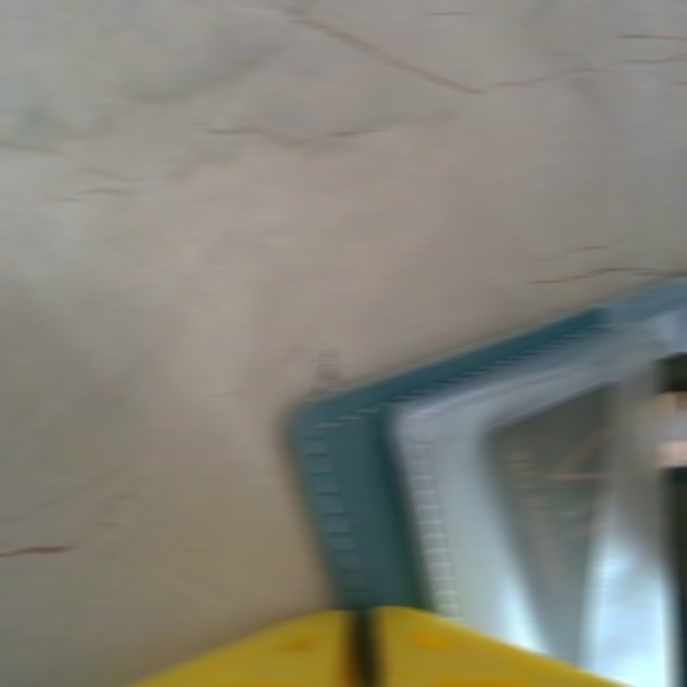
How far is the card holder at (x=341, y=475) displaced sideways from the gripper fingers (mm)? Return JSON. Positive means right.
{"right_mm": -3}

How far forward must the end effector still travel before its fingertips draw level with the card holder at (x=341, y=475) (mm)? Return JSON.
{"result_mm": 7}

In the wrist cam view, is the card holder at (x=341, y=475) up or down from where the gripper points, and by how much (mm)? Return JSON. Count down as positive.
{"down_mm": -23}

